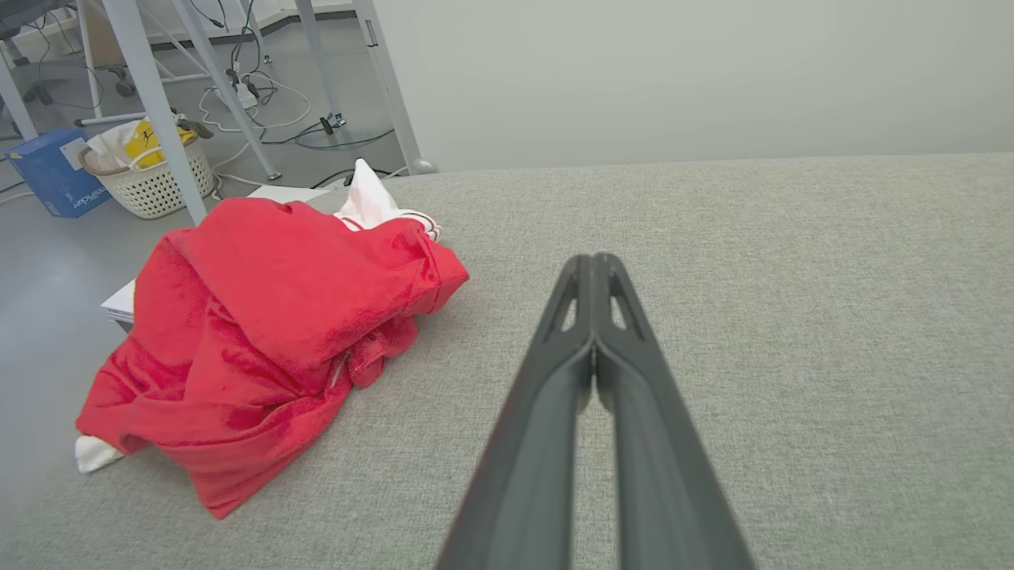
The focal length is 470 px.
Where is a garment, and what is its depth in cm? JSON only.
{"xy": [263, 331], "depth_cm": 23.8}
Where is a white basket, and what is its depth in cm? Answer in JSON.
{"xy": [151, 174], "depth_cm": 113.1}
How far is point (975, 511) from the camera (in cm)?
19.3
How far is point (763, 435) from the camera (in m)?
0.227
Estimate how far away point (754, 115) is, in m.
0.650
